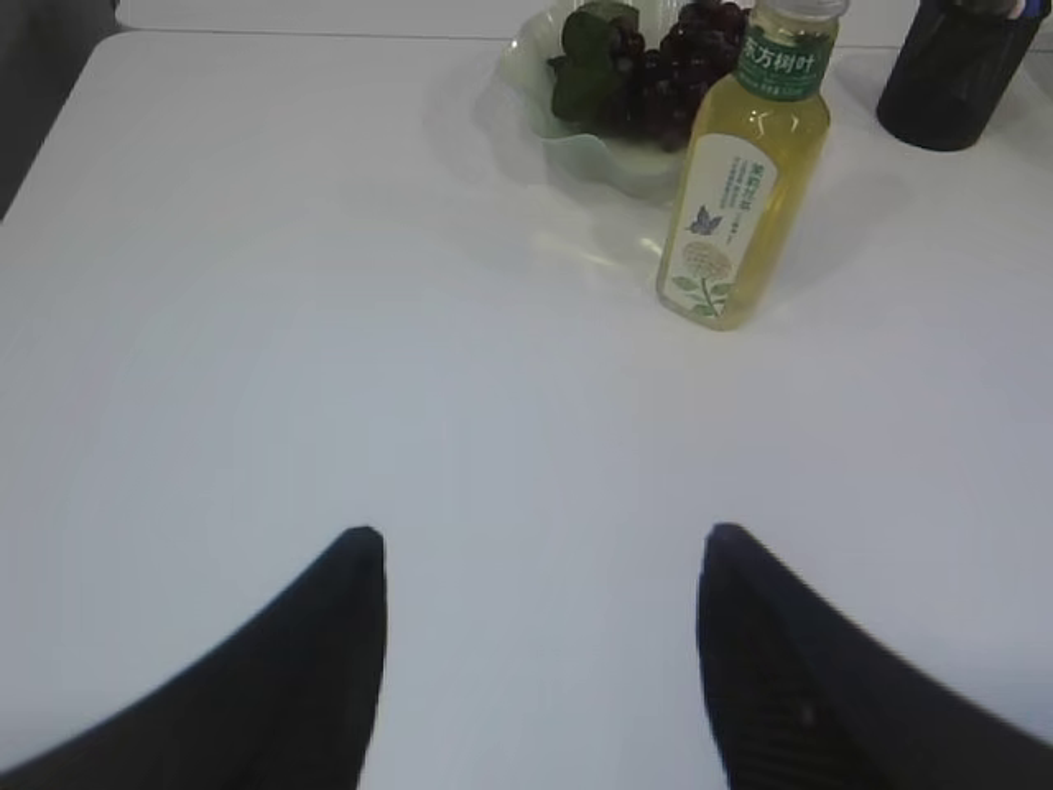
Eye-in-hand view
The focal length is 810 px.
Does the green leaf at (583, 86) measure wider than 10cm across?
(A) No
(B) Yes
(A) No
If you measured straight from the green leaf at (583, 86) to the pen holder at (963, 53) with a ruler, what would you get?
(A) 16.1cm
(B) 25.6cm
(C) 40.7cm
(B) 25.6cm
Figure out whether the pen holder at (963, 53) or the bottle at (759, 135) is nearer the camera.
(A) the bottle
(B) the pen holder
(A) the bottle
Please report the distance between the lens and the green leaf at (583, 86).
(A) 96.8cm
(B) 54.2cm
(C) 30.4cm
(B) 54.2cm
